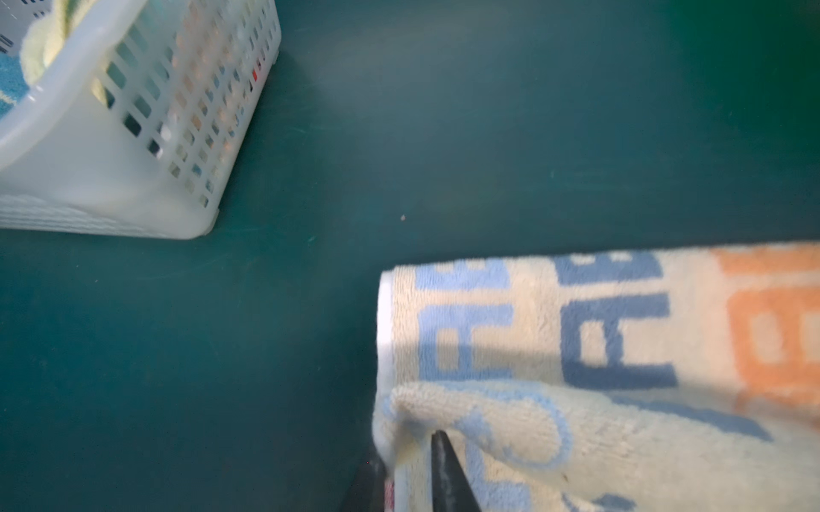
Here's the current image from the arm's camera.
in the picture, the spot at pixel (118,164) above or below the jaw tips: above
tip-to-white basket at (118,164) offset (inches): left: 5.0, up: 2.9, forward: 3.0
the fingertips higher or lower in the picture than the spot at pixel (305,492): higher
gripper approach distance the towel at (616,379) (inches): 0.9
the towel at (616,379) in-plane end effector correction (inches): right: 3.4, up: 0.1
